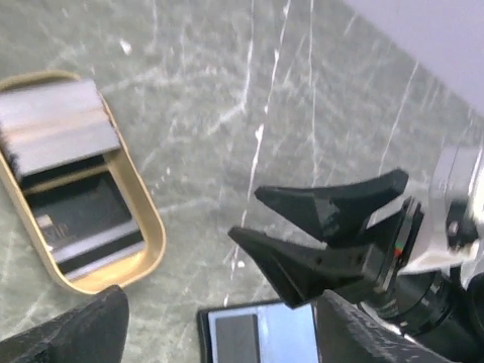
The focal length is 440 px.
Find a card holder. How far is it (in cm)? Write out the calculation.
Location: (54, 142)
Edge pixels: (20, 76), (125, 286)
Size in the image = sqrt((125 - 20)^2 + (286 - 76)^2) = 235 px
True size ≈ 20.0 cm
Distance from the camera = focal length * true size / size in the image = 440 * 20.0 / 235 = 37.4 cm
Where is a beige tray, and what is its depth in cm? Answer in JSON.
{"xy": [125, 270], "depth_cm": 41.2}
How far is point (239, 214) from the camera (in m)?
0.500
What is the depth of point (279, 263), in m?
0.328
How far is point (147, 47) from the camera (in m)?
0.467
